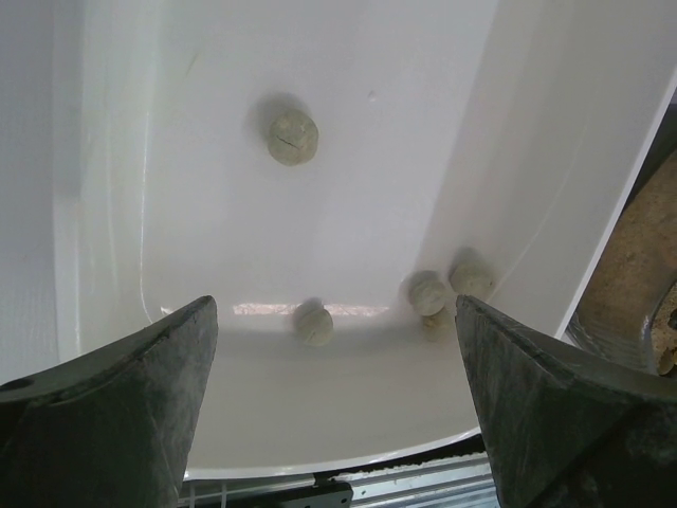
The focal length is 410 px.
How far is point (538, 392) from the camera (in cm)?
8.8
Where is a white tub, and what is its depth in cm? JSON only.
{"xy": [488, 126], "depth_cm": 32.5}
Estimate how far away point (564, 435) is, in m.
0.078
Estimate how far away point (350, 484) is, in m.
0.425
